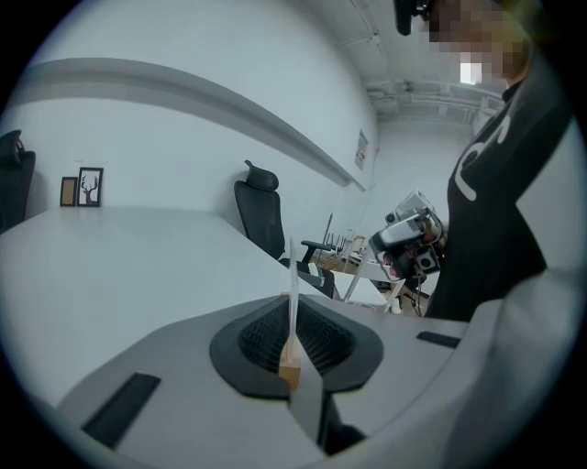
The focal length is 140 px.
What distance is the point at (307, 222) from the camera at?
153.9 cm, roughly.
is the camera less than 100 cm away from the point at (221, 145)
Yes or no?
yes
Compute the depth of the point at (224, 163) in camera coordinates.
76.3 cm from the camera.
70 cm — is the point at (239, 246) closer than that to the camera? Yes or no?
yes
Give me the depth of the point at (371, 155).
I'd estimate 201.5 cm.
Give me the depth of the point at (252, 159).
88.8 cm.
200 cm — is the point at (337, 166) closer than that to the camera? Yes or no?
yes
